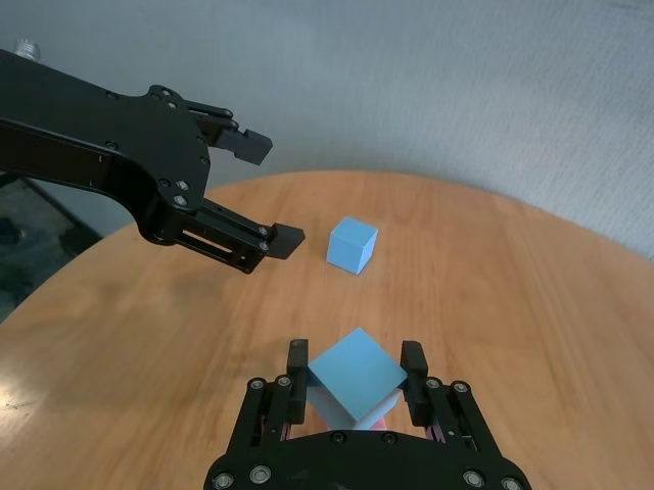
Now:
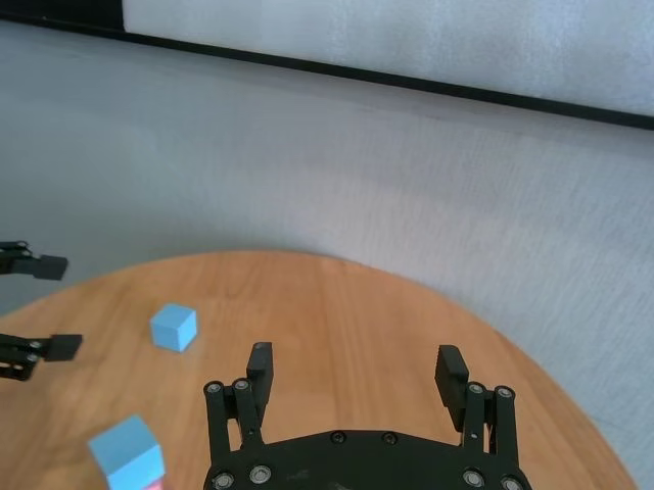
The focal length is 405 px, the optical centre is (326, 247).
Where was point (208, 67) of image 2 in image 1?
out of view
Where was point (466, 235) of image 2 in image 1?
out of view
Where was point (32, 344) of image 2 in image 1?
[260, 230]
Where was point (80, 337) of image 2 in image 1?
[301, 232]
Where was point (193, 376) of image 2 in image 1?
[376, 303]
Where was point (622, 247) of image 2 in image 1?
out of view
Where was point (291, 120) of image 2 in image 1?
[500, 18]
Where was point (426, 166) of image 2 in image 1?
out of view
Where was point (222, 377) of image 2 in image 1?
[408, 311]
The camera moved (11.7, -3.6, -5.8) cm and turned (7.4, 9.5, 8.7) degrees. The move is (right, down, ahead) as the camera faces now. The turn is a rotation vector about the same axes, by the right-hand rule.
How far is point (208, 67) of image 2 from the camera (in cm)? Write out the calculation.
Match in image 1: out of view, so can't triangulate
Estimated depth: about 53.0 cm
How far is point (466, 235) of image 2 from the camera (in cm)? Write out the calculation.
Match in image 1: out of view, so can't triangulate
Estimated depth: about 48.4 cm
